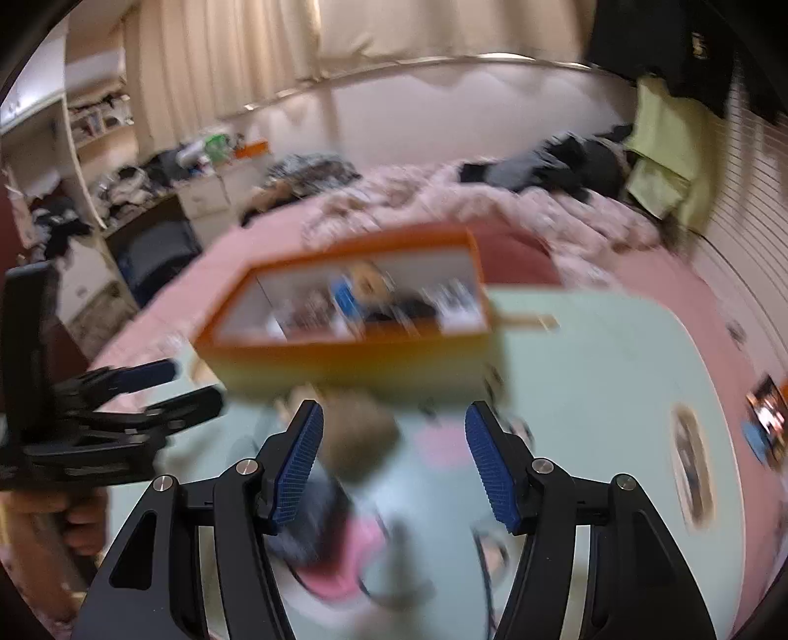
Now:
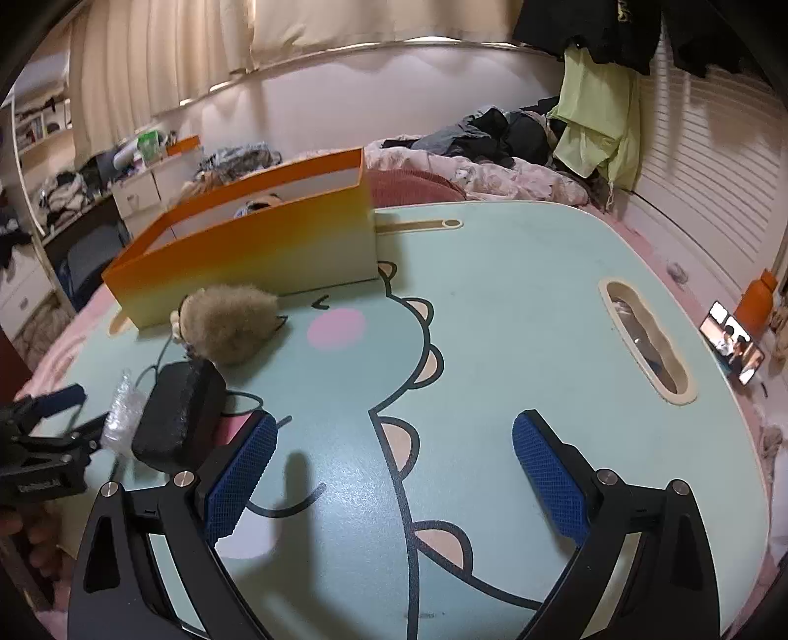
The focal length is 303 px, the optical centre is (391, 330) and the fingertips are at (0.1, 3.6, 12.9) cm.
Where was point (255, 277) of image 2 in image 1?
[366, 382]
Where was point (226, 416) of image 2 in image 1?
[346, 520]
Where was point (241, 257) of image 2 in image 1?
[355, 366]
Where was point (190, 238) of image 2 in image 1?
[300, 343]
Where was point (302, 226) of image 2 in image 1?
[422, 353]
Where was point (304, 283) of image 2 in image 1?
[412, 388]
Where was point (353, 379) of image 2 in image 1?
[460, 500]
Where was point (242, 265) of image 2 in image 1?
[353, 368]
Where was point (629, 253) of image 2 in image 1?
[699, 366]
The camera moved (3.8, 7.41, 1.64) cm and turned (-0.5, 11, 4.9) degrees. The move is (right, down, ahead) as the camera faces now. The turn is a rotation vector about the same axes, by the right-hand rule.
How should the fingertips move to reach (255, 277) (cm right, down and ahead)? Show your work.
In image 1: (366, 382)
Lens distortion: small
With the camera's turn undone = (366, 382) rotated by (0.5, -11, -4.9) degrees = (311, 386)
Parallax in y = 386 − 277 = 109 px
Pixels from centre = 386 − 330 = 56 px
Depth = (focal length × move down − pixels from centre × move ahead) ÷ parallax = (303 × 7.41 − 56 × 1.64) ÷ 109 = (2245.23 − 91.84) ÷ 109 = 2153.39 ÷ 109 = 19.8 cm
Right of the camera ≈ -9.7 cm
Down from the camera ≈ -3.7 cm
Offset = (right, down, depth) − fingertips = (-9.7, -3.7, 19.8) − (0.1, 3.6, 12.9) = (-9.8, -7.3, 6.9) cm
Between the fingers? no
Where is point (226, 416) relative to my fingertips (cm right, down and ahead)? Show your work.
In image 1: (346, 520)
Lens distortion: too large to triangulate
Depth by eye ≈ 13.3 cm
Right of the camera ≈ -8.4 cm
Down from the camera ≈ 4.4 cm
Offset = (right, down, depth) − fingertips = (-8.4, 4.4, 13.3) − (0.1, 3.6, 12.9) = (-8.5, 0.8, 0.4) cm
Between the fingers? no
